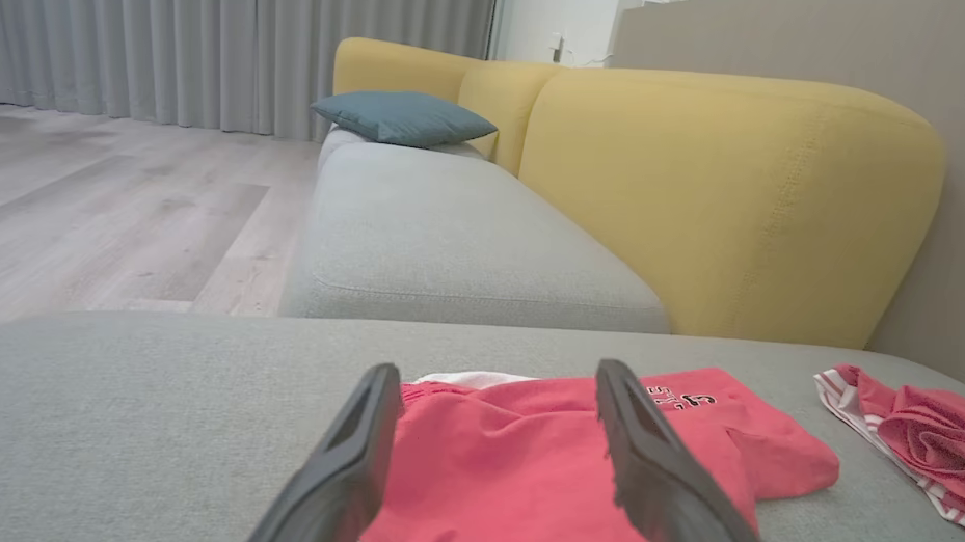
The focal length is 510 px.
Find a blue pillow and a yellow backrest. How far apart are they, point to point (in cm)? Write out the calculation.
Blue pillow: at (399, 117), depth ≈ 161.6 cm
Yellow backrest: at (750, 183), depth ≈ 69.5 cm
Difference in the image plane ≈ 81.5 cm
Depth difference = 161.6 − 69.5 = 92.1 cm
Distance = √(difference in the image plane² + depth difference²) = √(81.5² + 92.1²) = 123.0 cm
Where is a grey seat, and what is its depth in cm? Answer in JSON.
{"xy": [436, 245], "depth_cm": 73.9}
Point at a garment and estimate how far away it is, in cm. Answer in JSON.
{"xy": [501, 536], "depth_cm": 21.8}
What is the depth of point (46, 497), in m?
0.244
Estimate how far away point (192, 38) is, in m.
3.012
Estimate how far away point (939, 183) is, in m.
0.693
